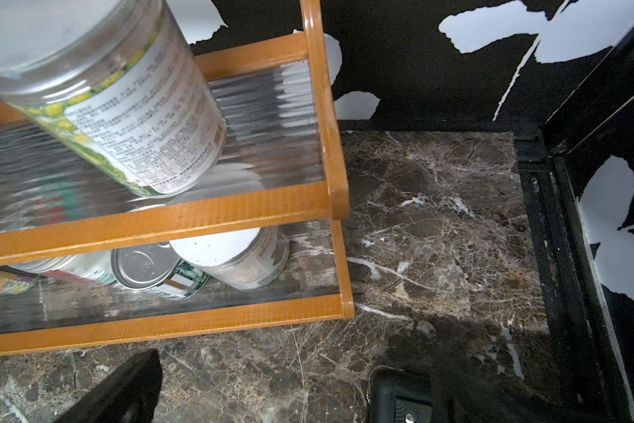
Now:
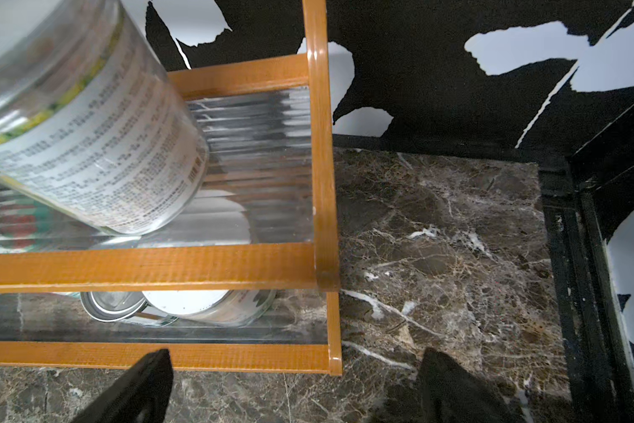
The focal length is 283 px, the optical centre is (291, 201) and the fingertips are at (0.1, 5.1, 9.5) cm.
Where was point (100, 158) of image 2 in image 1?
[153, 116]
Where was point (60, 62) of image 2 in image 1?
[130, 32]
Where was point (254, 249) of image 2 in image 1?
[275, 192]
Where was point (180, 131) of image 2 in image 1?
[206, 99]
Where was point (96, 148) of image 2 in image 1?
[150, 106]
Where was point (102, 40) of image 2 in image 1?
[155, 16]
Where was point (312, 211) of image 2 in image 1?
[322, 160]
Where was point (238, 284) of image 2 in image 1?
[266, 219]
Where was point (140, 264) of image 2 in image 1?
[178, 216]
